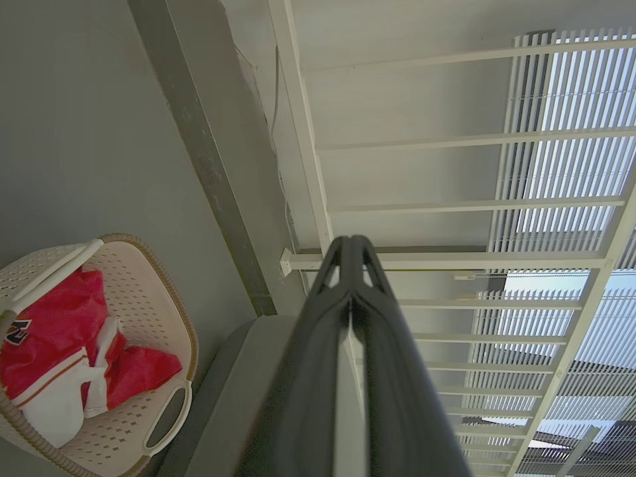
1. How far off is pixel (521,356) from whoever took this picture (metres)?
It's 1.221 metres away.
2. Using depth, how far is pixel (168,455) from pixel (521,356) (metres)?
About 1.236 metres.
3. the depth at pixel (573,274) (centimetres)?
Roughly 99.7 centimetres from the viewpoint.
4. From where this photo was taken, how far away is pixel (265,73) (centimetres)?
It's about 92.8 centimetres away.
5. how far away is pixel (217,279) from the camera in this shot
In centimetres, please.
The camera is 86.1 centimetres from pixel (217,279).
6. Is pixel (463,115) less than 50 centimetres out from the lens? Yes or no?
No.
